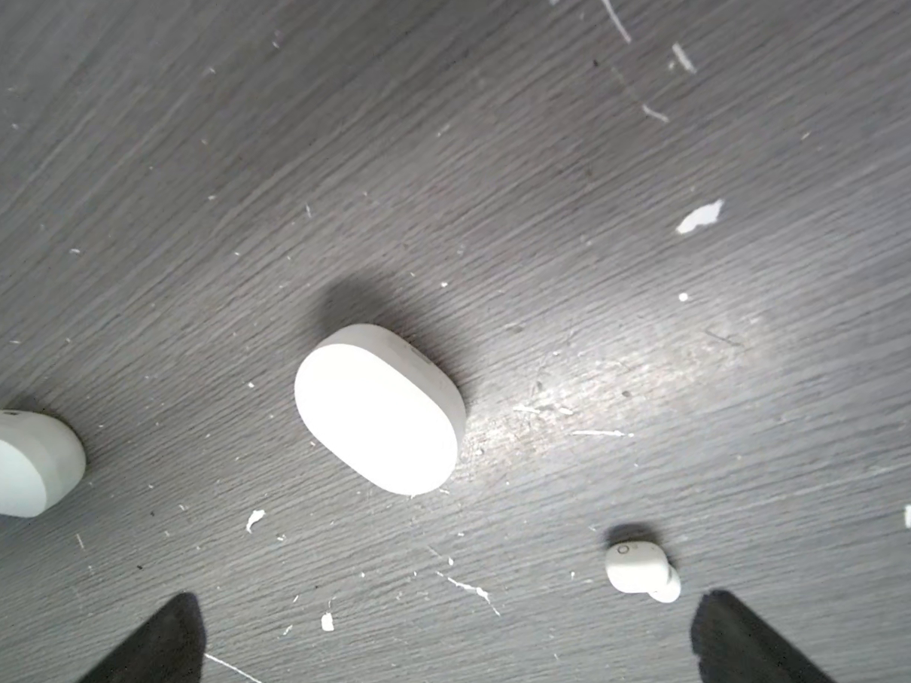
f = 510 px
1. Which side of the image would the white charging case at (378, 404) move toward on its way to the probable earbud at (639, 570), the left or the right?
right
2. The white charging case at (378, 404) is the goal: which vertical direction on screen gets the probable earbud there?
up
